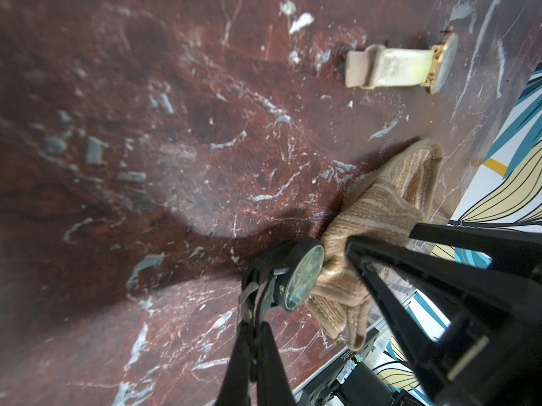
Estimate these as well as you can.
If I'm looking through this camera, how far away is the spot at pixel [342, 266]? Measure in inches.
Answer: Roughly 6.1 inches from the viewpoint.
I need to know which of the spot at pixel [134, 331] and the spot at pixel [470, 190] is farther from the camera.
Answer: Probably the spot at pixel [470, 190].
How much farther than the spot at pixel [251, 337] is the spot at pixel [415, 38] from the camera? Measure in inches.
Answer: Around 2.1 inches, I think.
